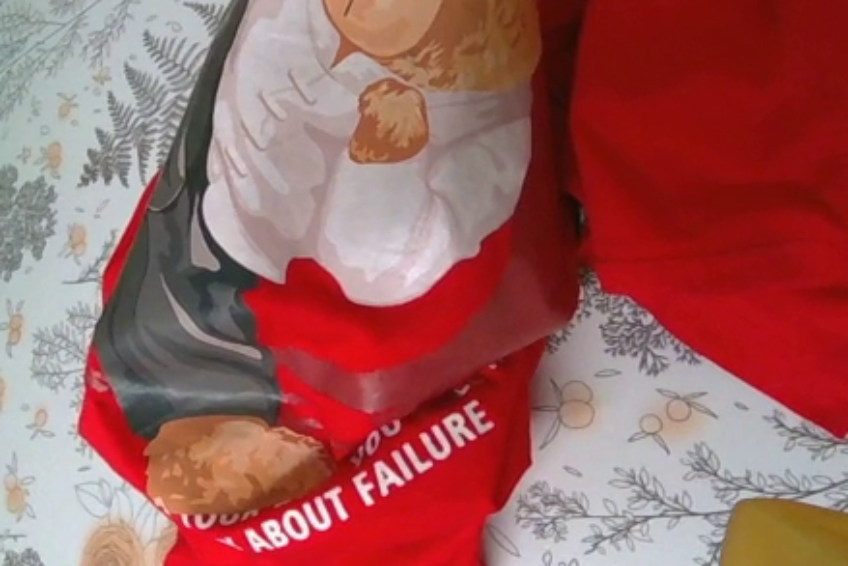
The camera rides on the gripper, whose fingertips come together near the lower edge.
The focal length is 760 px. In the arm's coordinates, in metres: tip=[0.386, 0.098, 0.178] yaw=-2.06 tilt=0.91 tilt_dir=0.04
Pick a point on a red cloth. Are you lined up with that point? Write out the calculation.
Red cloth: at (765, 93)
Spot straight below the gripper: (643, 506)
Gap right in the image: about 0.054 m
Gap up in the image: about 0.097 m
Image right, in the arm's axes = (cos(yaw), sin(yaw)) = (cos(-2.06), sin(-2.06)) = (-0.470, -0.883)
Image up, in the arm's axes = (-sin(yaw), cos(yaw)) = (0.883, -0.470)
Move = gap right * image right + gap up * image up = 0.054 * (-0.470, -0.883) + 0.097 * (0.883, -0.470) = (0.060, -0.093) m
New position = tip + move = (0.386, 0.098) + (0.060, -0.093) = (0.446, 0.005) m
Distance to move = sqrt(0.060^2 + (-0.093)^2) = 0.111 m
Lined up (within 0.02 m)? 0.111 >= 0.02, so no
